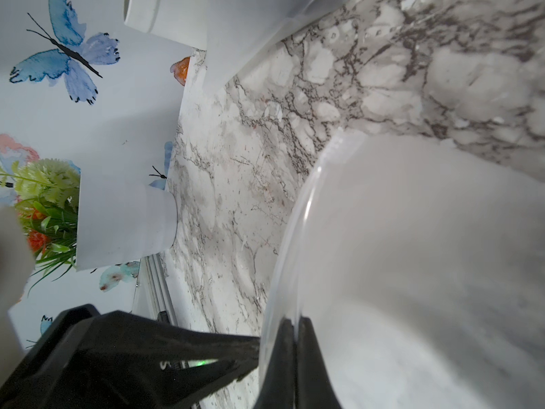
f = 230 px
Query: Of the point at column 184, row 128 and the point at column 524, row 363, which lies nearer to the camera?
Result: The point at column 524, row 363.
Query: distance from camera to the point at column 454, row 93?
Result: 3.6in.
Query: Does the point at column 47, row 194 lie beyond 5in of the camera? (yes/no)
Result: Yes.
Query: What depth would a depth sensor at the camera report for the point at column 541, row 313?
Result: 2.8in.
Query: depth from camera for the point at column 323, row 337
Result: 5.2in.
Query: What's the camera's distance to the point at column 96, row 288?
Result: 21.2in.
